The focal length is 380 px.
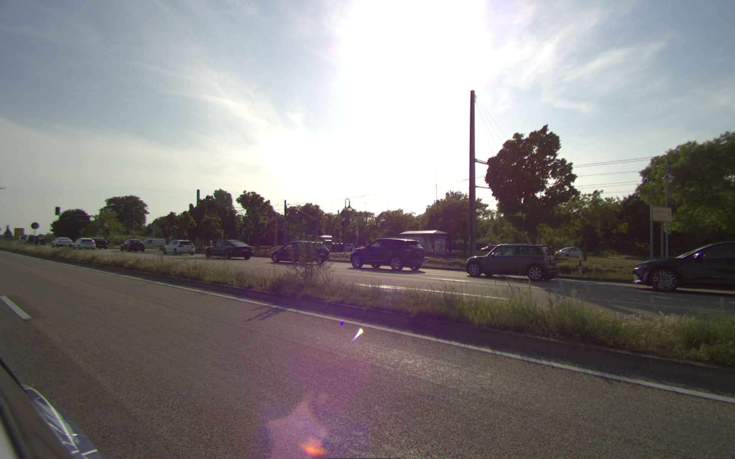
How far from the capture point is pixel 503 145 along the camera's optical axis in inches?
765

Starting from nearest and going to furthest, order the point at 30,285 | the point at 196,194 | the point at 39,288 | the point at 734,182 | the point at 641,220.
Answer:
the point at 39,288 → the point at 30,285 → the point at 734,182 → the point at 641,220 → the point at 196,194

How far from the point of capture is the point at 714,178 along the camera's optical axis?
997 inches

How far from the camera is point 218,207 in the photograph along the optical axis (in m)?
54.0

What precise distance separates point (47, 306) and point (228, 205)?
48.9m

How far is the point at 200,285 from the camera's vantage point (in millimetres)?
10834

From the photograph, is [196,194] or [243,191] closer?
[243,191]

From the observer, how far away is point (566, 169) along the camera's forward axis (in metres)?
18.2

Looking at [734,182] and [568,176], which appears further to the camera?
[734,182]

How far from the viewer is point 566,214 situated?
719 inches

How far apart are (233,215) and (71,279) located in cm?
4171

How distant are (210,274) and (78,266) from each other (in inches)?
497

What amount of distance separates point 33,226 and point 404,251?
35.7 metres

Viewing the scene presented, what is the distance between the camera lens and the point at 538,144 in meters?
18.4

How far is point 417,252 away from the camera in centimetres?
1903

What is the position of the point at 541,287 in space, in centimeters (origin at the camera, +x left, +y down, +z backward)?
(-543, 175, -1153)

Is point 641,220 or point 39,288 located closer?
point 39,288

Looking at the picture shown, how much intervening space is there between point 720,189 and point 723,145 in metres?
4.31

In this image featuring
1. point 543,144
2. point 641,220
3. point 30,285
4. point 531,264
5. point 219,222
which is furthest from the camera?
point 641,220

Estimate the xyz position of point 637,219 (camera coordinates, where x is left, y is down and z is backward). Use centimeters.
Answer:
(-3823, -118, -5299)

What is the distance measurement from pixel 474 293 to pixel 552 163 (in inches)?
436

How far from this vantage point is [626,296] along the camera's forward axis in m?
9.79

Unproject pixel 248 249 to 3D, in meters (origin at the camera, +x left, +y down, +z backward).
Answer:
(8.51, 1.52, -28.62)
